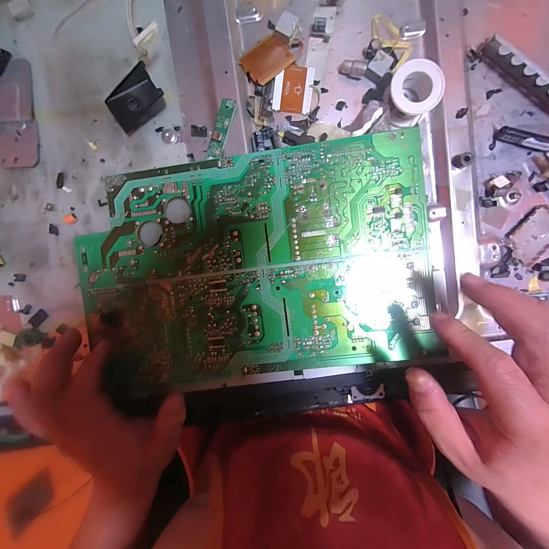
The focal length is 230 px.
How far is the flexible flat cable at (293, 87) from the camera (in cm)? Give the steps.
Endpoints: (295, 65), (289, 113)
Physical span ≈ 4.4 cm
Span in the image = sqrt((295 - 289)^2 + (113 - 65)^2) = 48 px
Distance from the camera = focal length * physical span / span in the image = 230 * 4.4 / 48 = 21.1 cm
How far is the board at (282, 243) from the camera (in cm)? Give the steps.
Endpoints: (79, 285), (429, 243)
Physical span ≈ 31.3 cm
Span in the image = sqrt((429 - 79)^2 + (285 - 243)^2) = 353 px
Distance from the camera = focal length * physical span / span in the image = 230 * 31.3 / 353 = 20.4 cm
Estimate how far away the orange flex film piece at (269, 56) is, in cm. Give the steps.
Endpoints: (247, 76), (287, 45)
Physical span ≈ 4.5 cm
Span in the image = sqrt((287 - 247)^2 + (76 - 45)^2) = 51 px
Distance from the camera = focal length * physical span / span in the image = 230 * 4.5 / 51 = 20.3 cm
